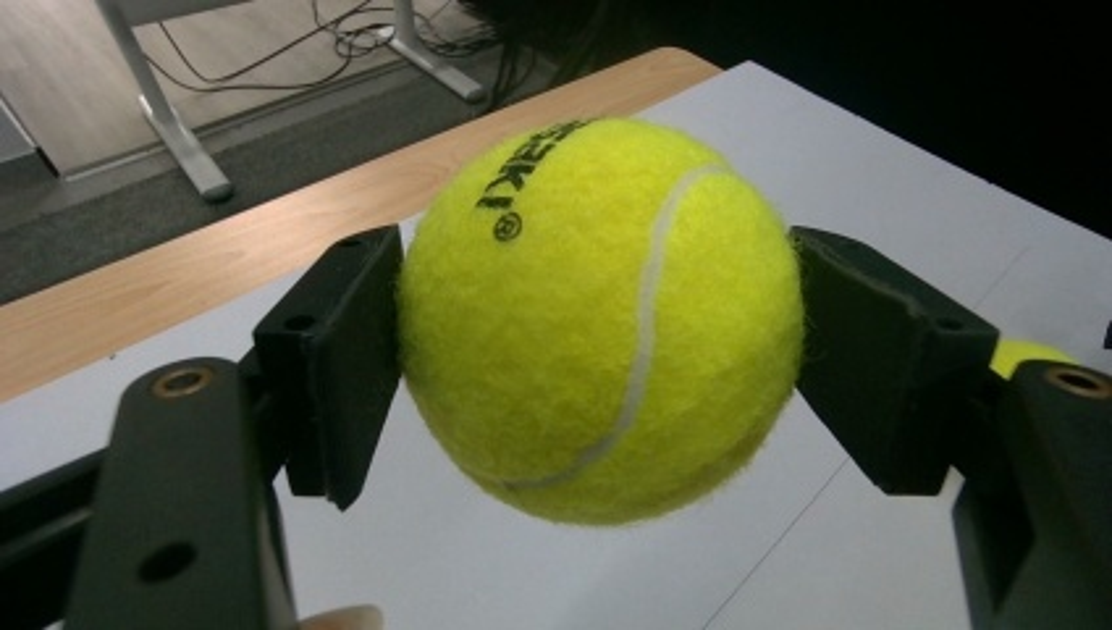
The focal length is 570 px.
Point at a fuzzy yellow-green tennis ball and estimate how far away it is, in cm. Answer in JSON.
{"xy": [599, 300], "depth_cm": 7.8}
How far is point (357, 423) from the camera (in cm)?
8.5
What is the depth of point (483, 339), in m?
0.084
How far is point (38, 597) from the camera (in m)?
0.064
